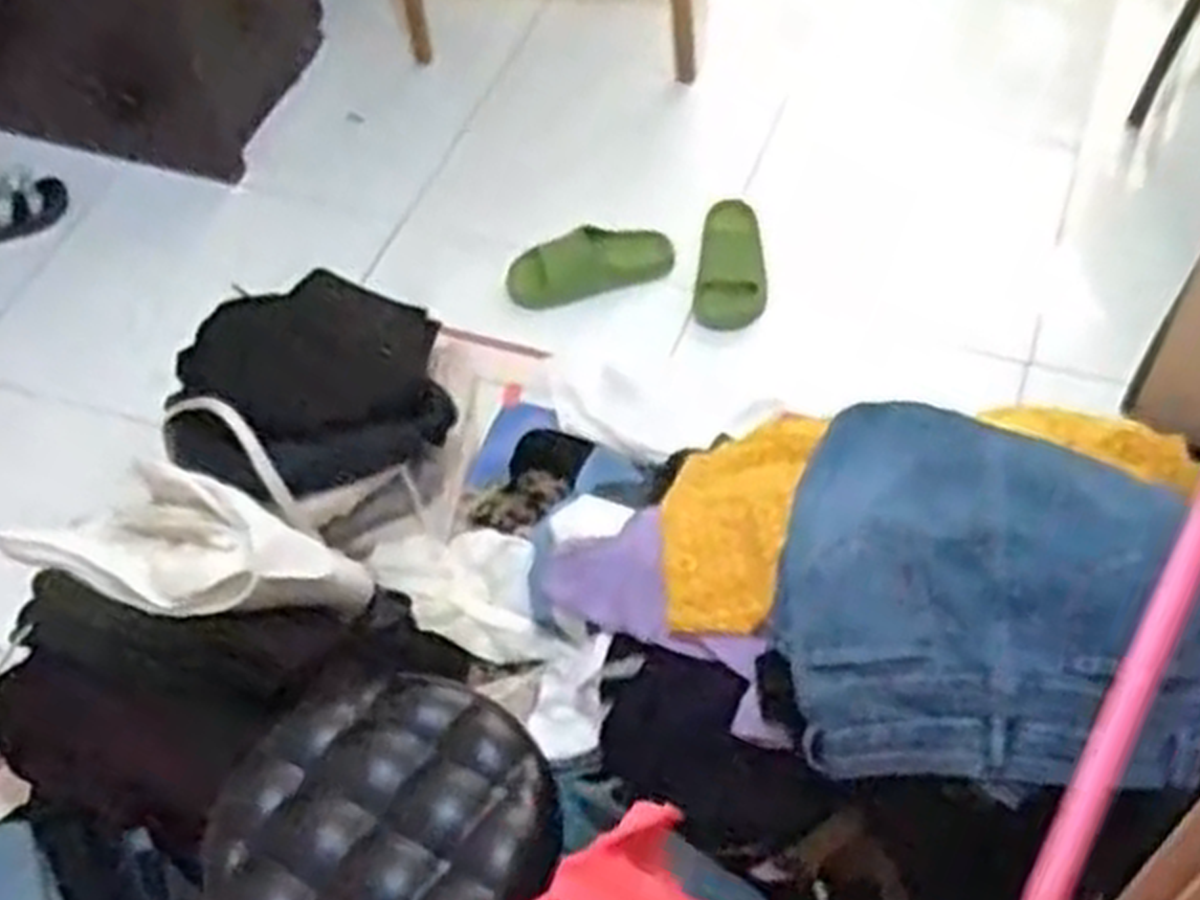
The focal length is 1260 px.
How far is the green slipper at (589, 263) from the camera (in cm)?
190.2
